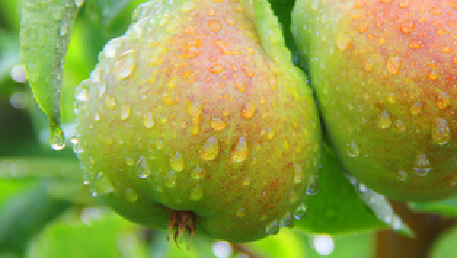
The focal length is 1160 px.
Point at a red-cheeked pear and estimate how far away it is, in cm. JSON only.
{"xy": [198, 117], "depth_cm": 29.4}
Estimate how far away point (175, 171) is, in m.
0.298
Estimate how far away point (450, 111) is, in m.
0.300
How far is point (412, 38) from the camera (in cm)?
30.1
